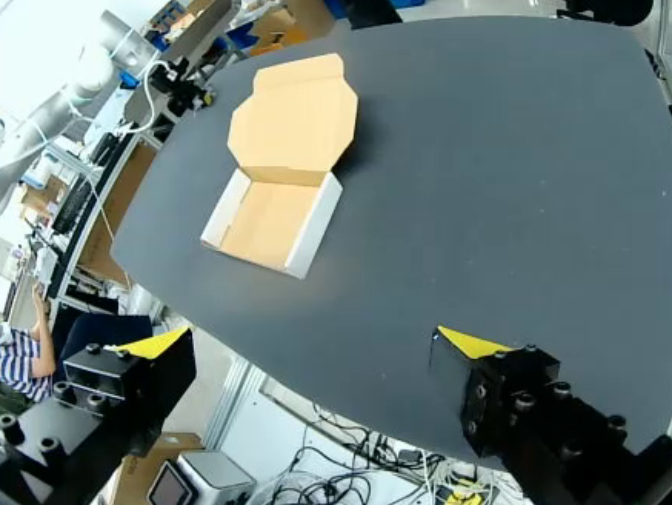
### Is pixel column 262, row 120 or pixel column 375, row 324 the nearer one?
pixel column 375, row 324

### Looking at this photo, would you say pixel column 146, row 300 is nearer to the camera than pixel column 548, row 190?
Nope

### Compute the depth of pixel column 402, row 482 in camera coordinates. In metres, please. Round it. Number only.
0.79

### I need to know: is pixel column 203, row 399 nearer the camera than pixel column 328, row 23 is?
Yep

### Please estimate how far pixel column 262, row 120 lies from pixel column 548, row 190. In metres, please. Round it. Number only.
0.43

